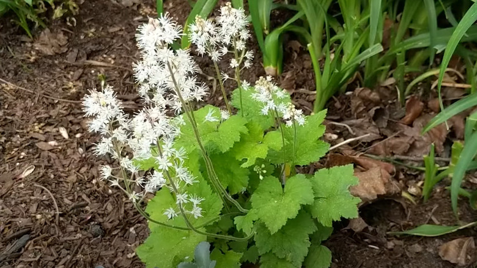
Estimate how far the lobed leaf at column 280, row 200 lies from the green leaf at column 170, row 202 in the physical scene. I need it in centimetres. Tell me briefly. Estimated: 10.2 cm.
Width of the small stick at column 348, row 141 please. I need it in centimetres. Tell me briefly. 0.4 cm or so.
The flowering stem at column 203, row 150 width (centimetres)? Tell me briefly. Something like 0.3 cm.
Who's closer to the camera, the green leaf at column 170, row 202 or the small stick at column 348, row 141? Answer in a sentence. That's the green leaf.
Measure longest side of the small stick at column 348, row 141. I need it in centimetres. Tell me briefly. 5.0 cm end to end.
